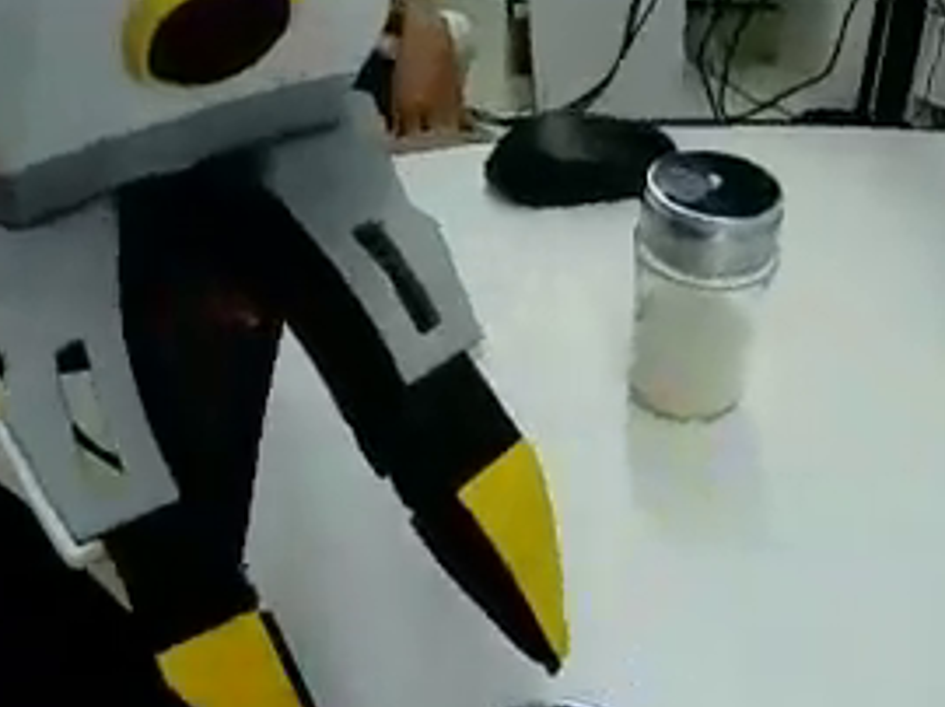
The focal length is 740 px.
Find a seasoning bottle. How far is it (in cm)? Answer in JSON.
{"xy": [708, 239], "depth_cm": 20.6}
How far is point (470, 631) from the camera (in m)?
0.219
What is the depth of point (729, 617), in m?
0.218
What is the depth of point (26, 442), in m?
0.100
